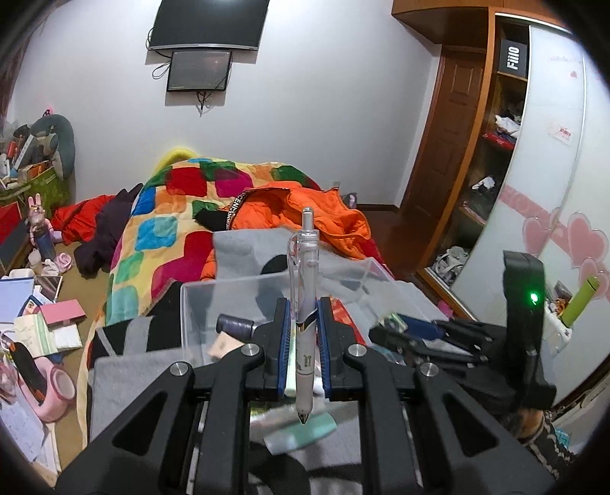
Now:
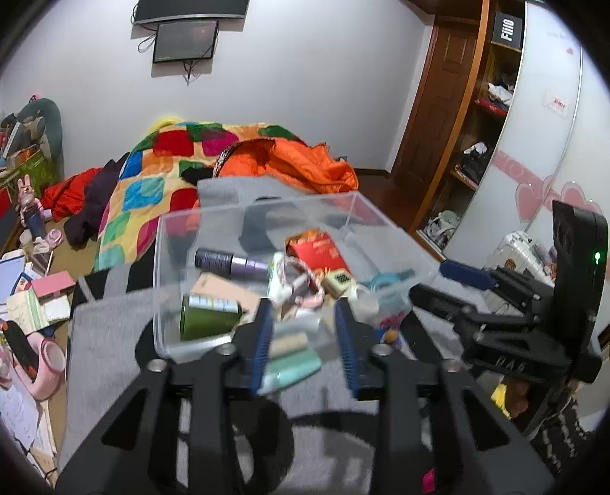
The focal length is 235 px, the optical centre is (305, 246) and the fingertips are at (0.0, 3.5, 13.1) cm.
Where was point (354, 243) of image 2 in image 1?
[367, 305]
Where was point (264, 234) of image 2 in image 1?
[280, 294]
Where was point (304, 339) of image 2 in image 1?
[320, 404]
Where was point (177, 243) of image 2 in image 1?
[196, 304]
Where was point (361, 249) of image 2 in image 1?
[373, 311]
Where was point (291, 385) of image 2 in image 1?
[307, 446]
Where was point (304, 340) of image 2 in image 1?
[320, 405]
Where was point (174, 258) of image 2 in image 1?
[195, 321]
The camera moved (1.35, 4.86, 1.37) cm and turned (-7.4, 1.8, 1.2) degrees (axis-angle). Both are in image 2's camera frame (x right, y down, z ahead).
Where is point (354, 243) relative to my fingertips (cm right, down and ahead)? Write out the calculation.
Match in image 1: (367, 305)
Lens distortion: too large to triangulate
Depth ≈ 33.8 cm
Right of the camera ≈ 7.2 cm
Down from the camera ≈ -0.4 cm
From the fingertips = (right, down, depth) − fingertips = (7.2, -0.4, 33.8) − (0.0, 3.5, 13.1) = (7.2, -3.9, 20.7) cm
Between the fingers? no
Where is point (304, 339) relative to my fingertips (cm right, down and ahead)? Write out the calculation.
Match in image 1: (320, 404)
Lens distortion: too large to triangulate
Depth ≈ 18.1 cm
Right of the camera ≈ -0.1 cm
Down from the camera ≈ 7.6 cm
From the fingertips = (right, down, depth) − fingertips = (-0.1, 7.6, 18.1) − (0.0, 3.5, 13.1) = (-0.1, 4.1, 5.0) cm
Between the fingers? no
